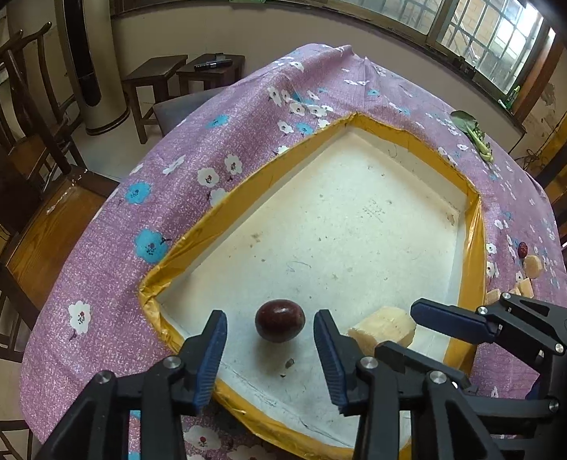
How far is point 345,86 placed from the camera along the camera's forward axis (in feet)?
1.26

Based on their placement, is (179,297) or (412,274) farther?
(412,274)

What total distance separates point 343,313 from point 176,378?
121 mm

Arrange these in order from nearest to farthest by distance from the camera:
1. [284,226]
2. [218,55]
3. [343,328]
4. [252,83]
[343,328] < [284,226] < [252,83] < [218,55]

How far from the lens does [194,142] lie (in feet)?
0.62

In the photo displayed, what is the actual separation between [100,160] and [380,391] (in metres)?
1.68

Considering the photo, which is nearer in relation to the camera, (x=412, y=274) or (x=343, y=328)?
(x=343, y=328)

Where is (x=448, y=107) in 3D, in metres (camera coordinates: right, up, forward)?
(0.468, 0.359, 0.500)

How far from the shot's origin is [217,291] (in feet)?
0.48

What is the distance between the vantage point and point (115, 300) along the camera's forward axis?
0.12 metres

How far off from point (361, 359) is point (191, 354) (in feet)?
0.21

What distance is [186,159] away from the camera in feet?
0.57

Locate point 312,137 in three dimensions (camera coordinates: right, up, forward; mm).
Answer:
(26, 81, 200)

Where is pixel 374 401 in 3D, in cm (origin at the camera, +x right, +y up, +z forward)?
(2.8, -4.9, 5.4)

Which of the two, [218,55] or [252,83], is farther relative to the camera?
[218,55]

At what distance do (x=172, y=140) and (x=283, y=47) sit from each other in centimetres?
124.0

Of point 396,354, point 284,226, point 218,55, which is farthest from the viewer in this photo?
point 218,55

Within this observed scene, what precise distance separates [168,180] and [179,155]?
41 millimetres

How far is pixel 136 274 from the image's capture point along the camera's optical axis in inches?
5.15

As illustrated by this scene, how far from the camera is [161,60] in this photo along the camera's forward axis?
1015 mm

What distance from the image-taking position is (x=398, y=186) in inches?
9.62

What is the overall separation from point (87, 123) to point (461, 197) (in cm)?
205.9

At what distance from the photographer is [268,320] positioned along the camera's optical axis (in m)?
0.12
